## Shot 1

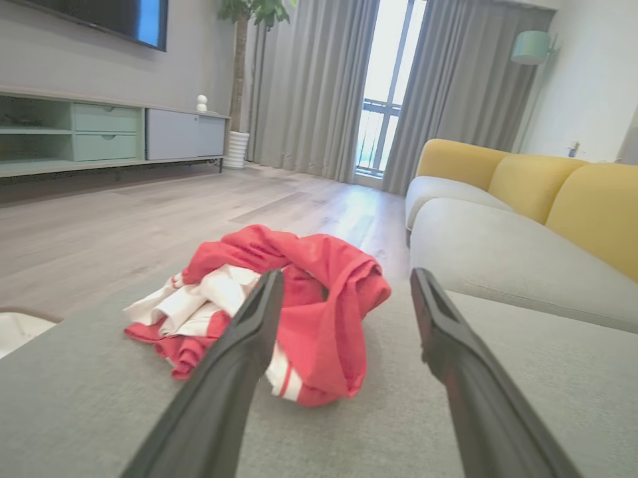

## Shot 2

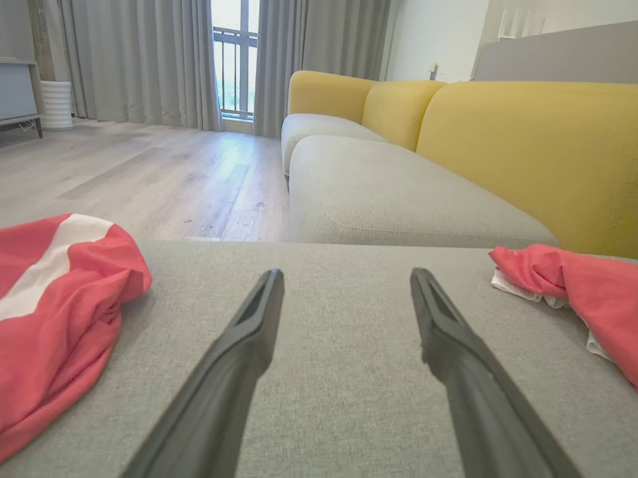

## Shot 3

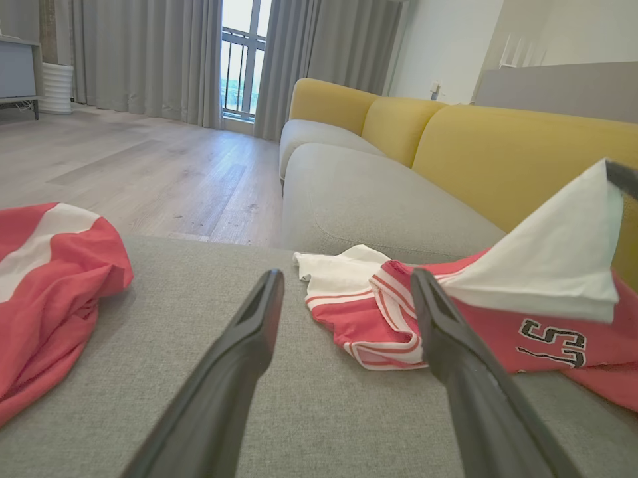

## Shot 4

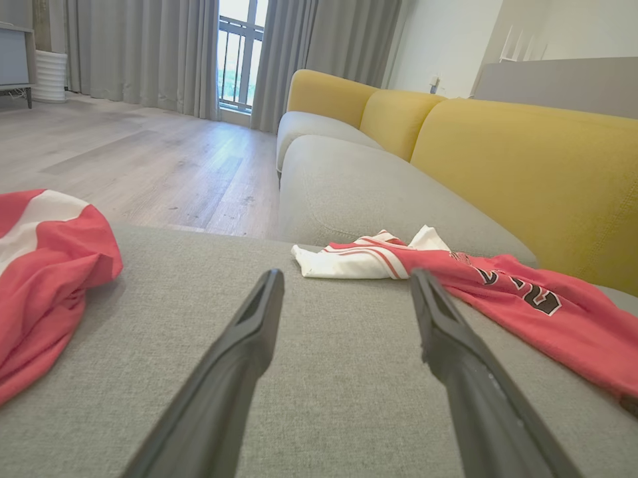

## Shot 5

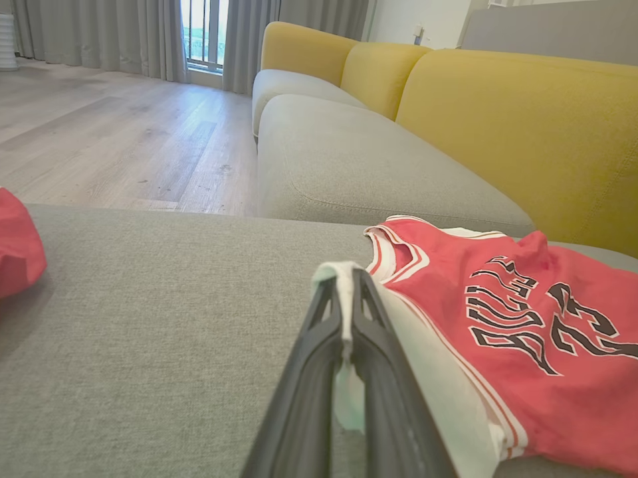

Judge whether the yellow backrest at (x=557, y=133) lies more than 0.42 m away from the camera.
Yes.
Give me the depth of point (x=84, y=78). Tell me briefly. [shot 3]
About 3.17 m from the camera.
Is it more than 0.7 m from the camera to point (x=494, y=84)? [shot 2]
Yes.
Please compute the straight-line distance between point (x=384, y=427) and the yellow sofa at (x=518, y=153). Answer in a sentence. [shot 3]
I'd say 0.97 m.
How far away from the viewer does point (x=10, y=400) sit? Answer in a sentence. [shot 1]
The depth is 0.23 m.
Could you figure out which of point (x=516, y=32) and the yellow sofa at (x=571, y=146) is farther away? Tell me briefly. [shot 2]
Point (x=516, y=32), I'd say.
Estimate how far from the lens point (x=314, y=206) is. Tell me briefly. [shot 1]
2.47 m, roughly.
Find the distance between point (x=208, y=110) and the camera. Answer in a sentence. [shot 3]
That's 3.41 m.
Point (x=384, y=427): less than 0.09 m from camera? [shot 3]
No.
